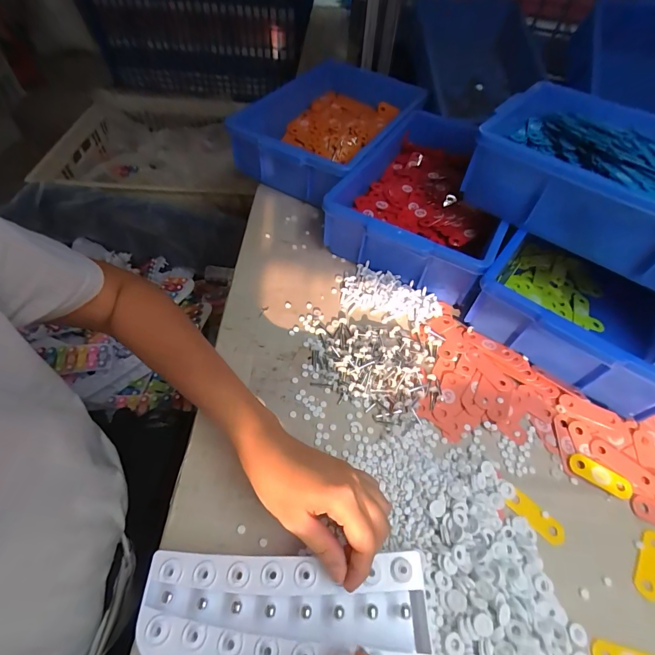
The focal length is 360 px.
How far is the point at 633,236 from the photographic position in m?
0.41

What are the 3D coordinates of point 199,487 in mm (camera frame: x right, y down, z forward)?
(-127, 159, 357)

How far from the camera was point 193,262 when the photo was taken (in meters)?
1.13

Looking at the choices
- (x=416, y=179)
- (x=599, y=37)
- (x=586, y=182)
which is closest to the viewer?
(x=586, y=182)

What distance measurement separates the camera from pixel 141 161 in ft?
4.15

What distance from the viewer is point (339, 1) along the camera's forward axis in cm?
95.7

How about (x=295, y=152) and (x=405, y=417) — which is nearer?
(x=405, y=417)

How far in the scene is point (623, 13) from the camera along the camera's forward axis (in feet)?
2.02

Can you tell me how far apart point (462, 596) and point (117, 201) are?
1176mm

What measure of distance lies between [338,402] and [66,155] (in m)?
1.38

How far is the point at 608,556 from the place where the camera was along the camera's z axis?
0.35 metres

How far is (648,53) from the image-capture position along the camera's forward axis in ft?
2.23

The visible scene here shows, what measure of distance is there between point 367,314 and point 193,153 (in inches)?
41.47

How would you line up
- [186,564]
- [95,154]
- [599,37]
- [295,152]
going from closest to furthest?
[186,564], [295,152], [599,37], [95,154]

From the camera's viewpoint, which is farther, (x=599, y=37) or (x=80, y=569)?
(x=599, y=37)

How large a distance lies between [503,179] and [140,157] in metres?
1.29

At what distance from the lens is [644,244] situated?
40.9 centimetres

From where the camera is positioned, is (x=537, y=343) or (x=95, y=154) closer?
(x=537, y=343)

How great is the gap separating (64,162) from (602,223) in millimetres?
1512

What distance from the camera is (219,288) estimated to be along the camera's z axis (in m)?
1.10

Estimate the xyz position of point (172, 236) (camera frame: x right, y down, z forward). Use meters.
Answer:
(-0.464, -0.273, 1.072)

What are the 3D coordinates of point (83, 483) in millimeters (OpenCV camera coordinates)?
(-222, 142, 326)

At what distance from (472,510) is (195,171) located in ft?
3.91
